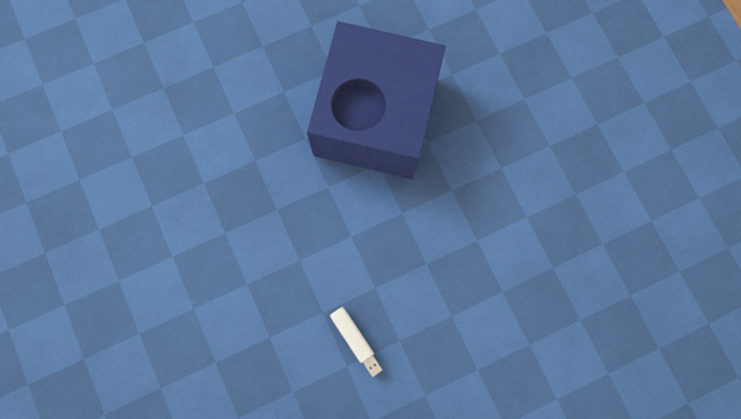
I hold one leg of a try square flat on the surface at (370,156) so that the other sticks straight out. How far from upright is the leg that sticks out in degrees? 90
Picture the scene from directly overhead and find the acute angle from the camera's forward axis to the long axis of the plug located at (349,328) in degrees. 37
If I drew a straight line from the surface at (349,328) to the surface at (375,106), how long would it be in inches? 6
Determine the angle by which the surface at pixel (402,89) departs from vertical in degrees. 90
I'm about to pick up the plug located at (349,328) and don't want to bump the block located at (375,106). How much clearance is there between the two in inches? 4
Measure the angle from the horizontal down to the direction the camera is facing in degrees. 79
